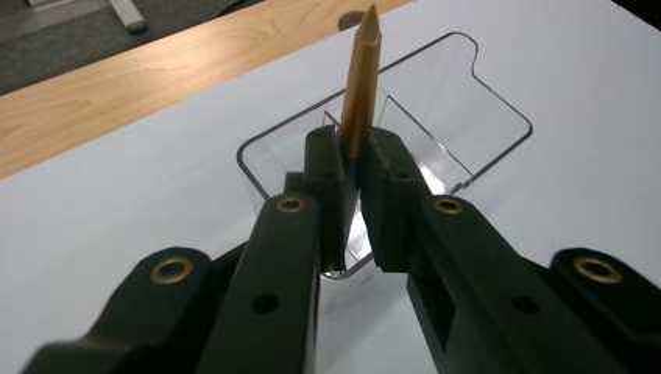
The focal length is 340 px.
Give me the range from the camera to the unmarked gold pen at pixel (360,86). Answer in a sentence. The z-distance from the camera to the unmarked gold pen at pixel (360,86) is 3.7 in.
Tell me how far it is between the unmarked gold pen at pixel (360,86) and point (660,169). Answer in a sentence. The Euclidean distance from the unmarked gold pen at pixel (360,86) to point (660,169) measures 12.0 in.
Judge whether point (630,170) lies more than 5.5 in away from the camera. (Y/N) Y
